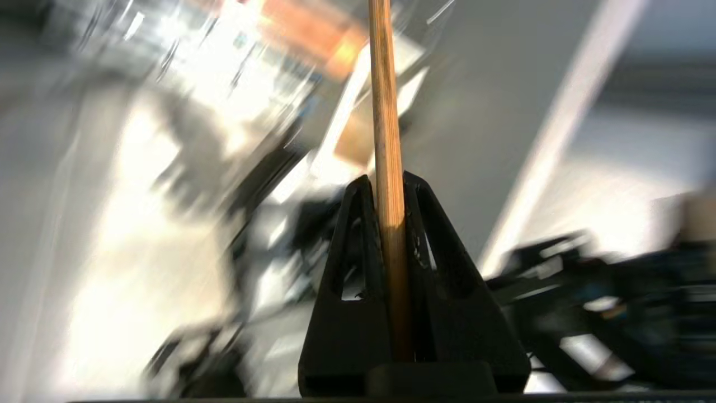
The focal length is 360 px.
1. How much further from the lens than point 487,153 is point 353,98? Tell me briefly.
Estimated 2.7 inches.
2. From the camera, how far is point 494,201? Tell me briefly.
Depth: 12.8 inches.
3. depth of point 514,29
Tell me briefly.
About 14.3 inches.
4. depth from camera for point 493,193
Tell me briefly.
Its depth is about 13.0 inches.
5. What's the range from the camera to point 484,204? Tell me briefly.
It's about 13.2 inches away.
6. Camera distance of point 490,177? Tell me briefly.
Looks like 13.3 inches.
